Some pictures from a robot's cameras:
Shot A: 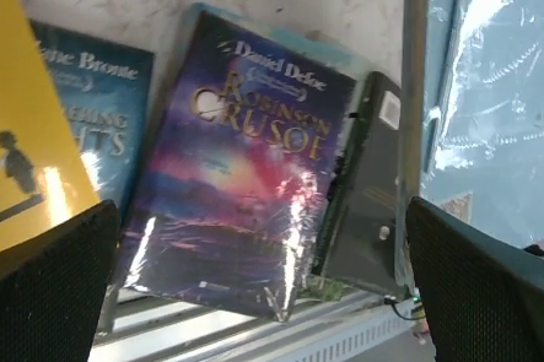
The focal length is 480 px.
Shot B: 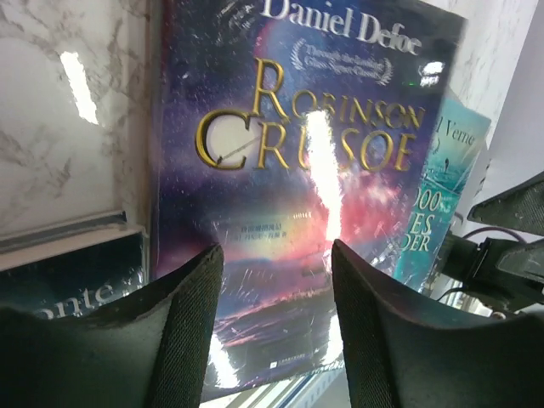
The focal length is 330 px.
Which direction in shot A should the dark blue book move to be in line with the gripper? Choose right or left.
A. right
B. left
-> A.
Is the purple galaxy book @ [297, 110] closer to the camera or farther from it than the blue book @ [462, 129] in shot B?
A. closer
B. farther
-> A.
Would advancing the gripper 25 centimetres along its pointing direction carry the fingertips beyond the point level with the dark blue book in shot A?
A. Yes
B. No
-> A.
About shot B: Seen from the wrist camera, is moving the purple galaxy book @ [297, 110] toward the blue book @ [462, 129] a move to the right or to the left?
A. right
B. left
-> A.
